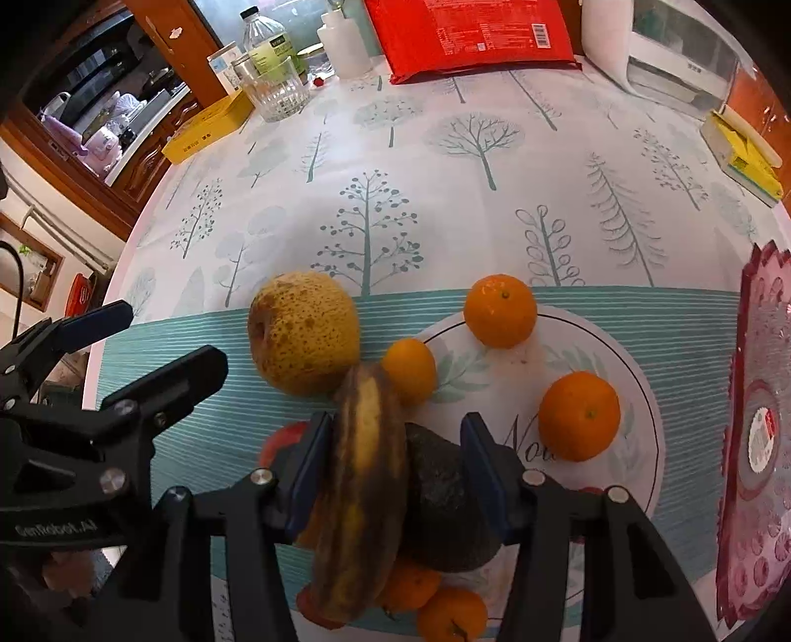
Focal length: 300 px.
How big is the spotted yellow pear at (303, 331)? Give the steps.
Real size ≈ 6.6 cm
Endpoints: (299, 272), (308, 396)
Size in pixels = sqrt((308 - 299)^2 + (396 - 272)^2) = 124 px
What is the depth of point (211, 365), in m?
0.095
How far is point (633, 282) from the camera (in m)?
0.161
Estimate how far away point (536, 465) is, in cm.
14.5
